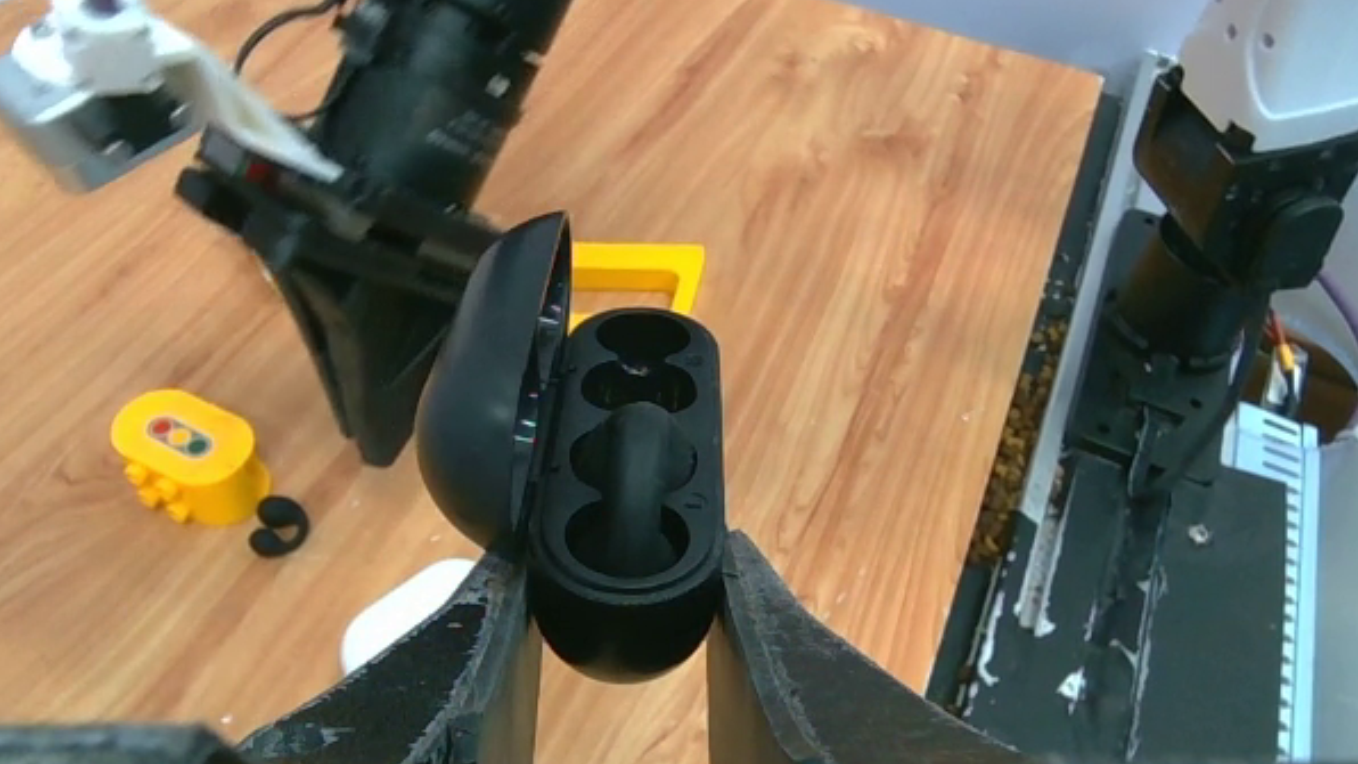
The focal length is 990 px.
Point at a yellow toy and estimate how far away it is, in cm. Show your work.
Pixel: (187, 443)
Endpoints: (114, 422), (262, 497)
Size in the image = √((262 - 114)² + (497 - 422)²) = 166 px
Real size ≈ 6.8 cm
Depth = focal length × real size / size in the image = 990 × 6.8 / 166 = 40.6 cm
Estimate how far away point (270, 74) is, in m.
0.63
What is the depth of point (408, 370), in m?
0.34
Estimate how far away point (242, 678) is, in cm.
37.7
